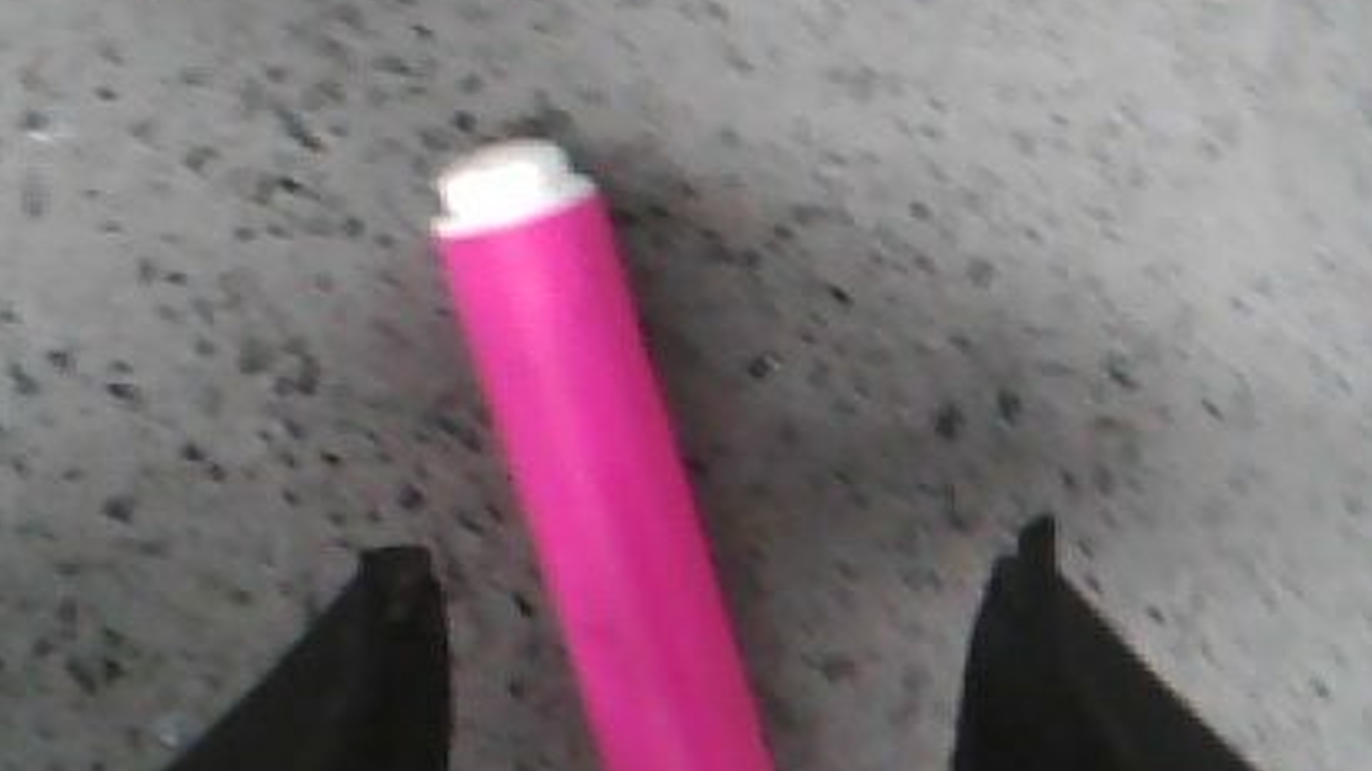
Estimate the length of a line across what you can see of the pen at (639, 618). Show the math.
True span ≈ 1.5 cm
Opposite edges: (568, 641), (721, 593)
Span in the image = √((721 - 568)² + (641 - 593)²) = 160 px
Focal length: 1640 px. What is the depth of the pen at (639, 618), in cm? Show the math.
Distance from the camera = focal length × true span / span in the image = 1640 × 1.5 / 160 = 15.4 cm
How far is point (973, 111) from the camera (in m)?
0.18
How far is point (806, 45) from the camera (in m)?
0.17
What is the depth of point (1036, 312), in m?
0.18
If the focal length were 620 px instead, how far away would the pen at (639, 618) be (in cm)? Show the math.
Distance from the camera = focal length × true span / span in the image = 620 × 1.5 / 160 = 5.8 cm
